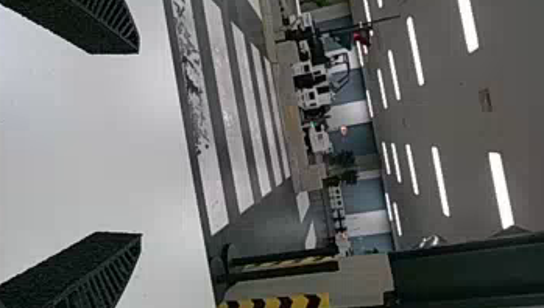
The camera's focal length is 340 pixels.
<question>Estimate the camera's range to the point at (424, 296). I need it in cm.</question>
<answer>roughly 147.0 cm</answer>
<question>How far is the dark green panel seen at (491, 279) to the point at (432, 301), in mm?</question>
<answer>roughly 258 mm</answer>
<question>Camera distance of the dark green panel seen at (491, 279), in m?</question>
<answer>roughly 1.432 m</answer>
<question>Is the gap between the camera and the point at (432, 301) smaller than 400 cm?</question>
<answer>yep</answer>
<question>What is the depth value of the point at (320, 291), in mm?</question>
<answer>roughly 2384 mm</answer>
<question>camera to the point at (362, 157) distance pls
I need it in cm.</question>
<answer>roughly 1273.6 cm</answer>
